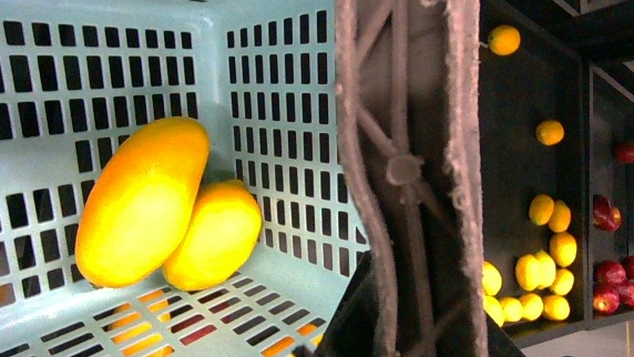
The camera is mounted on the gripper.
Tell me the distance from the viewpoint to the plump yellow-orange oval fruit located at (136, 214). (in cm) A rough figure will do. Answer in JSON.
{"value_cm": 24}
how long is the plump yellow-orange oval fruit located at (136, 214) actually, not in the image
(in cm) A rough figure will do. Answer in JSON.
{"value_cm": 10}
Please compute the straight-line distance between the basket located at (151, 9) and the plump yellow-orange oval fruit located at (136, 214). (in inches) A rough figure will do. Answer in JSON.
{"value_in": 5}
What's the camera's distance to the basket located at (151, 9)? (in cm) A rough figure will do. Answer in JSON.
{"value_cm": 29}
